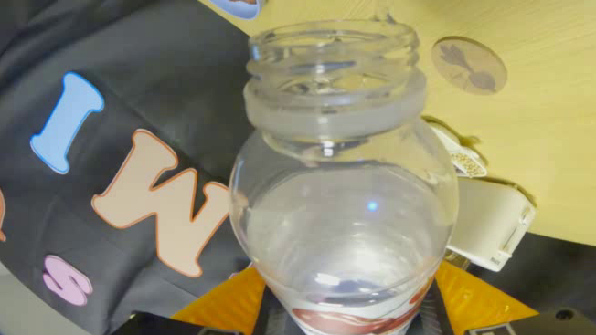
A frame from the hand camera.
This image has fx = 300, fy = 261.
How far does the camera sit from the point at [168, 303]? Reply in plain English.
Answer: From the viewpoint of this photo, the point at [168, 303] is 0.737 metres away.
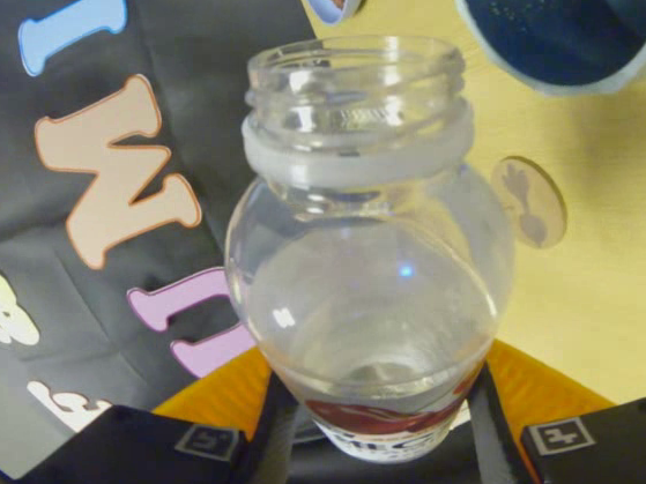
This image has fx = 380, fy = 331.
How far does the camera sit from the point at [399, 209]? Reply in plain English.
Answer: From the viewpoint of this photo, the point at [399, 209] is 0.072 metres away.
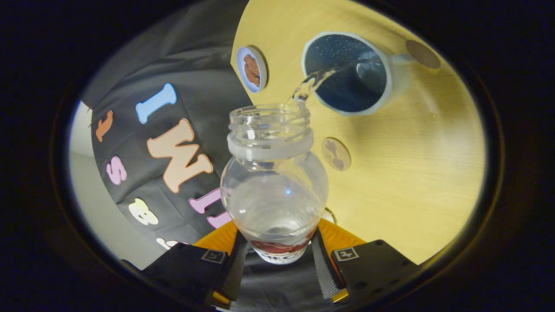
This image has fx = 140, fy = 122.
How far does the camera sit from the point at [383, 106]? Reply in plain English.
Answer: From the viewpoint of this photo, the point at [383, 106] is 0.148 metres away.
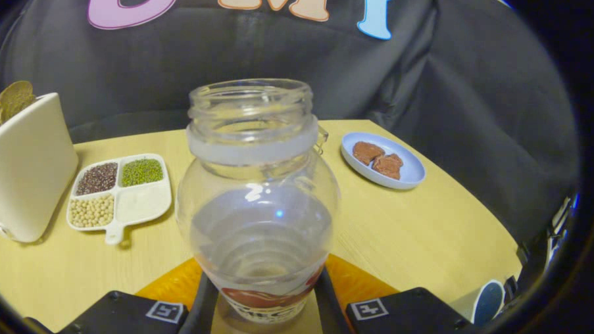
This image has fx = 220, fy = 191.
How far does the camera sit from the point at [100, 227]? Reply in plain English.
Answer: From the viewpoint of this photo, the point at [100, 227] is 0.151 metres away.
